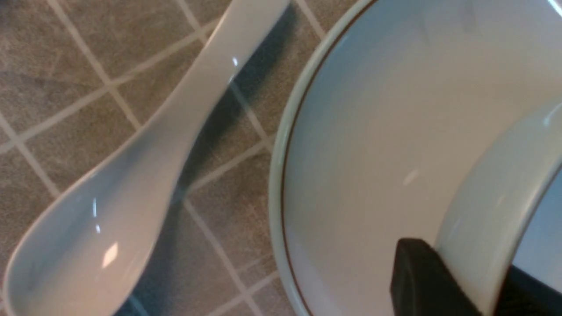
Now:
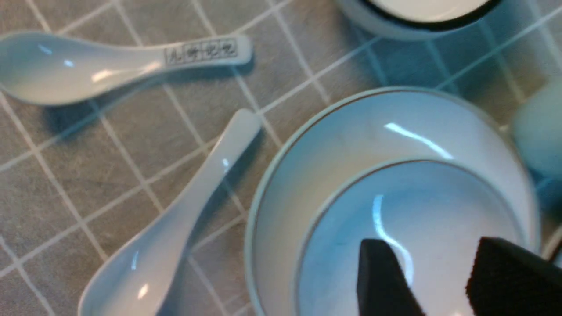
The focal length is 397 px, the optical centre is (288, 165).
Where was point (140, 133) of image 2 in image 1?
[100, 2]
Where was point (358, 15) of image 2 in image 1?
out of view
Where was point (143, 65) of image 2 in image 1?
out of view
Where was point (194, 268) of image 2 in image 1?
[190, 216]
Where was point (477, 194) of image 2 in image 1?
out of view
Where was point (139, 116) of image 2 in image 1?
out of view
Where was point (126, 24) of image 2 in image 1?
out of view
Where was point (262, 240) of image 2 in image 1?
[292, 181]
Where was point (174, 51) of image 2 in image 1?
out of view
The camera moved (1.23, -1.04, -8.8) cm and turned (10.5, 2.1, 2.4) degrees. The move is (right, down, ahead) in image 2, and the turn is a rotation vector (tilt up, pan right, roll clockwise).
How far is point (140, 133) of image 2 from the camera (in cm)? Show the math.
Same point in image 1: (100, 2)
Lens distortion: small
Corrected for the turn = (100, 2) rotated by (-10.5, -2.1, -2.4) degrees = (88, 88)
Shift in x = 88 - 140 = -52 px
Pixels from centre = 88 - 288 = -200 px
Depth = (focal length × move right - pixels from centre × move ahead) / shift = (397 × 1.23 - (-200) × (-8.8)) / (-52) = (488.31 - 1760) / (-52) = -1271.69 / (-52) = 24.5 cm
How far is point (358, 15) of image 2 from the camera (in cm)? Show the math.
Same point in image 1: out of view, so can't triangulate
Depth ≈ 21.5 cm
